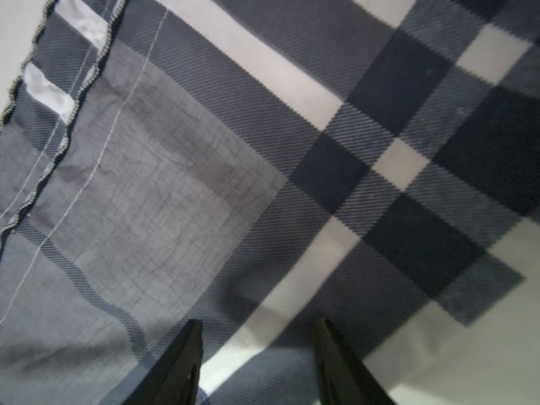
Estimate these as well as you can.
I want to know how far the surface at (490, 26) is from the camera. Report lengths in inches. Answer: The depth is 3.1 inches.
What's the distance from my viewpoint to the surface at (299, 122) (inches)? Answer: The camera is 3.5 inches from the surface at (299, 122).
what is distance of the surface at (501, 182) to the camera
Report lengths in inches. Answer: It's 3.2 inches away.
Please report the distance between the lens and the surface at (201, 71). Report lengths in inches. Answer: Estimated at 3.7 inches.
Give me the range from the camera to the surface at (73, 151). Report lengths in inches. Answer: It's 4.2 inches away.
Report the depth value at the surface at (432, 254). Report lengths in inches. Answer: 3.4 inches, roughly.
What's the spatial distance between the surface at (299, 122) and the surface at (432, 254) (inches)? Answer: I'd say 2.6 inches.
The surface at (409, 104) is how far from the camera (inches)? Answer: About 3.3 inches.
